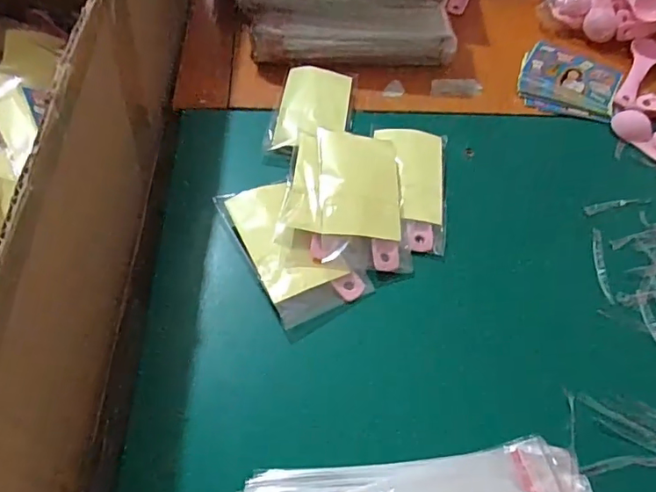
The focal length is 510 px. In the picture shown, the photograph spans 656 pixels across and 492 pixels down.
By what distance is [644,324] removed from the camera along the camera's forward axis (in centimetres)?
35.9

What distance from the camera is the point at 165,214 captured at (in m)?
0.40

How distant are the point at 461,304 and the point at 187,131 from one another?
274 mm

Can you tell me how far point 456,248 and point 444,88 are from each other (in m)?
0.19

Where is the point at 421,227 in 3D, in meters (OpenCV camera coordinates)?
(0.072, -0.015, 0.389)

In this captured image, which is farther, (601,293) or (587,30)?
(587,30)

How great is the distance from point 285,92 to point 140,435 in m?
0.30

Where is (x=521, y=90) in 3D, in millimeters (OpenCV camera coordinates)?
(191, -154, 496)

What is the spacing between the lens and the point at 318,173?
383mm

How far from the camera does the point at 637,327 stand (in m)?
0.36

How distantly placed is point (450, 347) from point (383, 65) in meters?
0.29

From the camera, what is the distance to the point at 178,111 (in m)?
0.46

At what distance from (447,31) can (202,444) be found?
0.42m

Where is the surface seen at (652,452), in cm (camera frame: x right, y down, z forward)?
(19.9, 12.6, 30.5)

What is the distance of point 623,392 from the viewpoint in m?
0.33

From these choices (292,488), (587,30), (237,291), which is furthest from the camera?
(587,30)

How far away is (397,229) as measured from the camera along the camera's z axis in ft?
1.24

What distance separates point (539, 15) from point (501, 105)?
149 millimetres

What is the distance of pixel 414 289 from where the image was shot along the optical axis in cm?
36.9

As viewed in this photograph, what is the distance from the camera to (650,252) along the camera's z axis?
397mm

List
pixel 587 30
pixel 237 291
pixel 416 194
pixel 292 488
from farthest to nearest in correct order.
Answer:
pixel 587 30, pixel 416 194, pixel 237 291, pixel 292 488

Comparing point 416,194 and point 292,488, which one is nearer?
point 292,488

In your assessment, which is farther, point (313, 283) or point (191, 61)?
point (191, 61)
